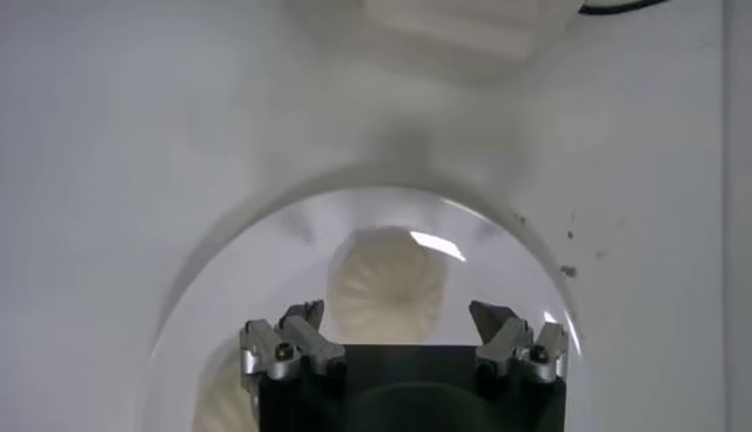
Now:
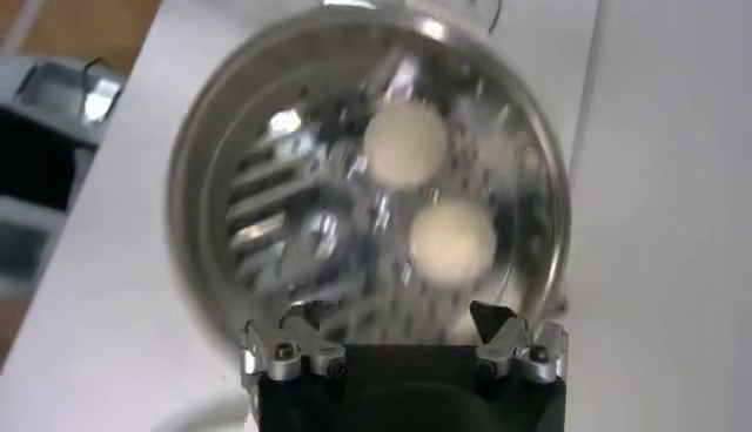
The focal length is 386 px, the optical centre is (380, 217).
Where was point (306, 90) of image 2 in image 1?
out of view
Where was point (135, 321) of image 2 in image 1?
[140, 91]
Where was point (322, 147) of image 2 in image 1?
out of view
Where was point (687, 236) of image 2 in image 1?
out of view
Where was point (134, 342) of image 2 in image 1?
[147, 122]
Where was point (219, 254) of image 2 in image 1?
out of view
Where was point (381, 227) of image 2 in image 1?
out of view
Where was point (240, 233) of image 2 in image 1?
out of view
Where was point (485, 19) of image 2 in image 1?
out of view
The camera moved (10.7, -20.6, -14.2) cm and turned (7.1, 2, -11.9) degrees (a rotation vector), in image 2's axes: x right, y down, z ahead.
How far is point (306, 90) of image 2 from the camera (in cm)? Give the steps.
In image 1: out of view, so can't triangulate
Depth by eye: about 35.0 cm
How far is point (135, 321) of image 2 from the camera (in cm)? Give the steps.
In image 1: (140, 91)
Lens distortion: small
Without the rotation = (140, 91) rotated by (-7.1, -2, 11.9) degrees = (157, 93)
Shift in y = 93 - 321 = -228 px
Pixels from centre = 93 - 217 = -124 px
Depth = (focal length * move down - pixels from centre * move ahead) / shift = (386 * (-20.6) - (-124) * (-14.2)) / (-228) = (-7951.6 - 1760.8) / (-228) = -9712.4 / (-228) = 42.6 cm
